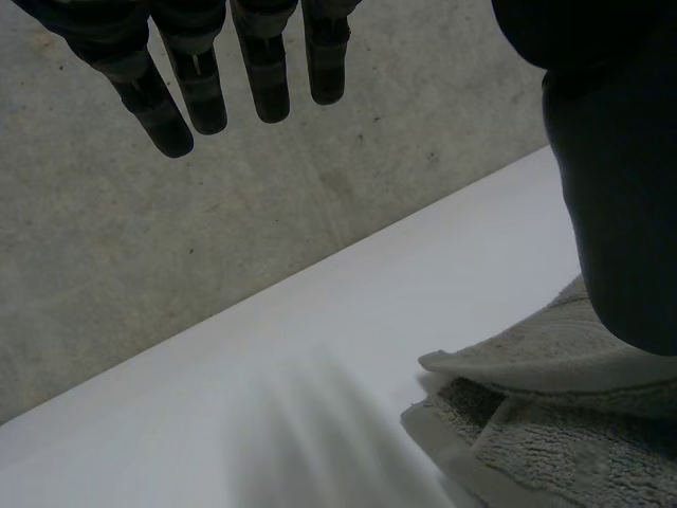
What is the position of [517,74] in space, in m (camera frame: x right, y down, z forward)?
(0.322, -0.330, 0.744)

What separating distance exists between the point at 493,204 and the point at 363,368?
36.3cm

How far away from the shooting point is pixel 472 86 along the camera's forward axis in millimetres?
715

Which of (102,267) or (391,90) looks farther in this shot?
(391,90)

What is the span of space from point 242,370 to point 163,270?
244 mm

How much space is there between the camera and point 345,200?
66.5 cm

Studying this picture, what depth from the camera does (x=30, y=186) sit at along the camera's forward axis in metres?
0.516

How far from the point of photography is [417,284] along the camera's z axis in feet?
1.479

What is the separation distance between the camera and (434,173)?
0.714 m

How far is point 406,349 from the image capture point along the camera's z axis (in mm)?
343

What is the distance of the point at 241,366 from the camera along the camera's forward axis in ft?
1.399

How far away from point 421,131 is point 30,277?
1.996 ft

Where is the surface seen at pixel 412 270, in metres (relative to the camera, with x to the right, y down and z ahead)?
(0.085, 0.015, 0.489)

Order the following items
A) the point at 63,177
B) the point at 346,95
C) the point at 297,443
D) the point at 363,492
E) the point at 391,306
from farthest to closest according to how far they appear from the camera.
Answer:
1. the point at 346,95
2. the point at 63,177
3. the point at 391,306
4. the point at 297,443
5. the point at 363,492

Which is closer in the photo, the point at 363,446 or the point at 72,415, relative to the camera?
the point at 363,446

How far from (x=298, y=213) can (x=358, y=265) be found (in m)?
0.135

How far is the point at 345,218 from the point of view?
66.9cm

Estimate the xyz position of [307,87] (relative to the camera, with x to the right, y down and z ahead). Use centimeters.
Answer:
(-4.8, -25.4, 61.8)

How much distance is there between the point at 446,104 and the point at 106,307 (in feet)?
2.021

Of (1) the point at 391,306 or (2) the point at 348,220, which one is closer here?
(1) the point at 391,306

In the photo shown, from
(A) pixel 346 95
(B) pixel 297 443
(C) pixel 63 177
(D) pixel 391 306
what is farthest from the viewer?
(A) pixel 346 95

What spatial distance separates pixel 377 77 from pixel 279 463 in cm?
57.5

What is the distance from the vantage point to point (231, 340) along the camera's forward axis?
0.502 m
